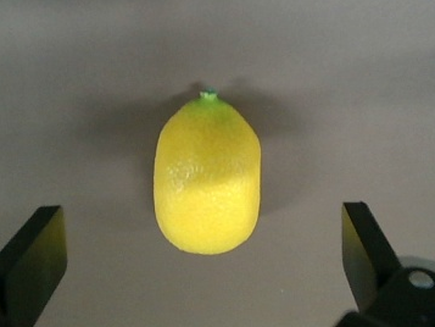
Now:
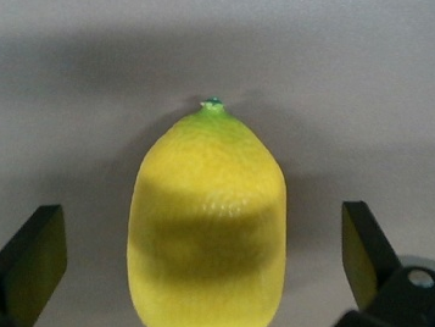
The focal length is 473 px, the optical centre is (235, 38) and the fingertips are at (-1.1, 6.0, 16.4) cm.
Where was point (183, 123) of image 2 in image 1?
[187, 108]
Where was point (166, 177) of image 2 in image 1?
[178, 148]
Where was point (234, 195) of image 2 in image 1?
[224, 160]
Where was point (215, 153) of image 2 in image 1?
[211, 130]
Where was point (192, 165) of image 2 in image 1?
[195, 139]
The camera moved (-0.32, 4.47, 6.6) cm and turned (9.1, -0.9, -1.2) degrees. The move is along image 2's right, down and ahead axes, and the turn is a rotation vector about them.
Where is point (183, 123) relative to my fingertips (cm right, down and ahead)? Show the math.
In image 1: (187, 108)
Lens distortion: small
Without the rotation = (187, 108) rotated by (-9.1, 0.9, 1.2) degrees = (191, 186)
Parallax in y = 186 - 123 = 63 px
Pixels from centre = 186 - 38 = 148 px
Depth = (focal length * move down - pixels from centre * move ahead) / parallax = (473 * 4.47 - 148 * 6.6) / 63 = (2114.31 - 976.8) / 63 = 1137.51 / 63 = 18.1 cm
Right of the camera = (x - centre x) * depth / focal length = (183 - 235) * 18.1 / 473 = -2.0 cm
Down from the camera = (y - centre y) * depth / focal length = (123 - 38) * 18.1 / 473 = 3.3 cm
Offset = (right, down, depth) - fingertips = (-2.0, 3.3, 18.1) - (-1.1, 6.0, 16.4) = (-0.9, -2.7, 1.7) cm
Would the fingertips close on that exact spot? no
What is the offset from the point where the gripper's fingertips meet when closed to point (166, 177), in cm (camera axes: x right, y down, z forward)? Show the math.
In image 1: (178, 148)
Lens distortion: small
Without the rotation = (178, 148) rotated by (-9.1, 0.9, 1.2) degrees = (180, 229)
Parallax in y = 229 - 177 = 52 px
Pixels from centre = 229 - 38 = 191 px
Depth = (focal length * move down - pixels from centre * move ahead) / parallax = (473 * 4.47 - 191 * 6.6) / 52 = (2114.31 - 1260.6) / 52 = 853.71 / 52 = 16.4 cm
Right of the camera = (x - centre x) * depth / focal length = (166 - 235) * 16.4 / 473 = -2.4 cm
Down from the camera = (y - centre y) * depth / focal length = (177 - 38) * 16.4 / 473 = 4.8 cm
Offset = (right, down, depth) - fingertips = (-2.4, 4.8, 16.4) - (-1.1, 6.0, 16.4) = (-1.3, -1.2, 0.0) cm
Would the fingertips close on that exact spot? maybe
